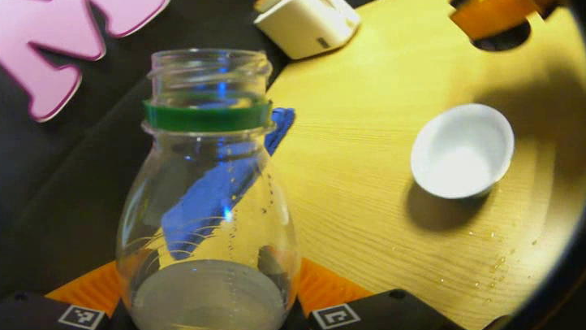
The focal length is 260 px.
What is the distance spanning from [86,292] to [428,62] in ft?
1.49

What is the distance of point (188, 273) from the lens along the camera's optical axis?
0.229 feet

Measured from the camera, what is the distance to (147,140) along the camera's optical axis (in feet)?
1.44

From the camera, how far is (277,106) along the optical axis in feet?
1.89

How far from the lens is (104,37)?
323mm

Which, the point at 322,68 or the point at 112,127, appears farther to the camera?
the point at 322,68

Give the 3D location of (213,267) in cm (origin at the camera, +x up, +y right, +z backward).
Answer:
(-3.6, -2.1, -7.2)

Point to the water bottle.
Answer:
(207,217)

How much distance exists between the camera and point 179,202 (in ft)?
0.23

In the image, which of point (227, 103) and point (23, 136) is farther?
point (23, 136)

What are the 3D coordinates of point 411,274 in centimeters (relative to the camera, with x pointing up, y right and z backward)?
(-10.7, 11.0, -18.9)

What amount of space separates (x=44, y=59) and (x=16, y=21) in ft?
0.39

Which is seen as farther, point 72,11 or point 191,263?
point 72,11

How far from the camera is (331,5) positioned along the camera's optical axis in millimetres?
468

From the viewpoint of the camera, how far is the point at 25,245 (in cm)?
29.1

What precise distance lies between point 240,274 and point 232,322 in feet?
0.07

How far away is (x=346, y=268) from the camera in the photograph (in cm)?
23.6

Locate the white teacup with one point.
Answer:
(462, 150)

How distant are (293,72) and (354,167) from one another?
1.381 feet
